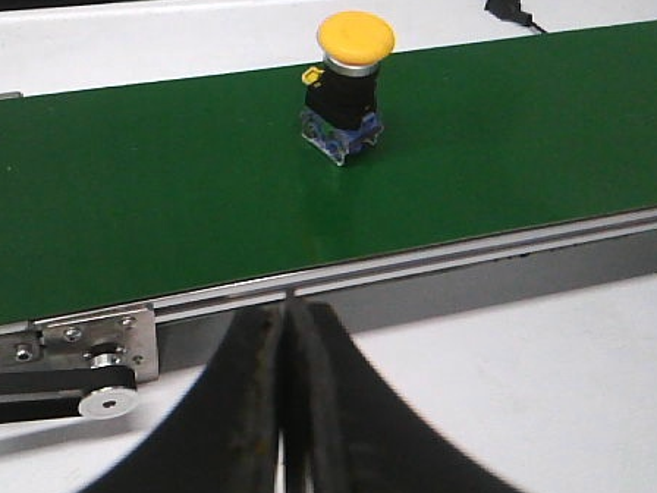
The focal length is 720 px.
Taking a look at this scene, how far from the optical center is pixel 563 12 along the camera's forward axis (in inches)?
24.45

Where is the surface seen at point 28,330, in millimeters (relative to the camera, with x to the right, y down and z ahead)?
(-131, 37, 311)

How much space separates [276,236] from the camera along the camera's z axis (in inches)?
13.96

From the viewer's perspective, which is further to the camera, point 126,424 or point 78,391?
point 126,424

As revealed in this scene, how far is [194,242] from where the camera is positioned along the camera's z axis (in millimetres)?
347

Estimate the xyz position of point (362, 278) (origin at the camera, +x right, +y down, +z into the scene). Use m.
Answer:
(0.017, 0.015, 0.361)

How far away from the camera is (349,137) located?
0.37 metres

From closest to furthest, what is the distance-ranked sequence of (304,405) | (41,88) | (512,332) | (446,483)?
1. (446,483)
2. (304,405)
3. (512,332)
4. (41,88)

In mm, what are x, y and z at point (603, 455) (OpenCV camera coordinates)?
(136, 103, 381)

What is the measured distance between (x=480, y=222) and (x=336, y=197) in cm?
7.4

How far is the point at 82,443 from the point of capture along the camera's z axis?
0.35 metres

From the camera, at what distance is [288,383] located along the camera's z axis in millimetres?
116

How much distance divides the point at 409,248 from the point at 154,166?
0.14 meters

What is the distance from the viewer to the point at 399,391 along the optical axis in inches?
15.37

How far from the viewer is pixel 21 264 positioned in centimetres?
32.9

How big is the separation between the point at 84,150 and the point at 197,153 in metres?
0.06

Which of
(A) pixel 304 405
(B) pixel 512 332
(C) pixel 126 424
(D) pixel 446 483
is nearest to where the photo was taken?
(D) pixel 446 483

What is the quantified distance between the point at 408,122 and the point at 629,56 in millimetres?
166

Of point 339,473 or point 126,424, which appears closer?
point 339,473

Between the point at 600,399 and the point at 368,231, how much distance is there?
15.4 centimetres

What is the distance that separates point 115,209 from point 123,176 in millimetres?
22

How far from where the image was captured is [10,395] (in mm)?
306

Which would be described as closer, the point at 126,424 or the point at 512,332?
the point at 126,424
